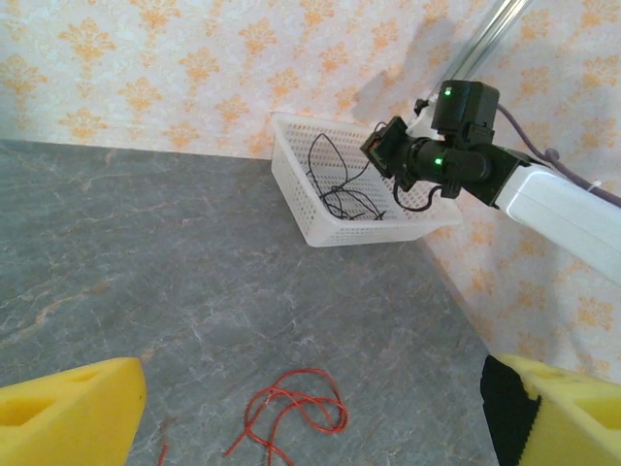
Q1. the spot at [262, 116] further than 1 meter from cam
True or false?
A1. false

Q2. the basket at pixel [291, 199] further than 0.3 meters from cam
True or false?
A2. true

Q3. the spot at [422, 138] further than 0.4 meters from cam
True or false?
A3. true

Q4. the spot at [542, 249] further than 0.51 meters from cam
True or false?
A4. true

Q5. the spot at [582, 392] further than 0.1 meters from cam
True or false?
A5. false

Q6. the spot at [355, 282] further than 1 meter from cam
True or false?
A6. false

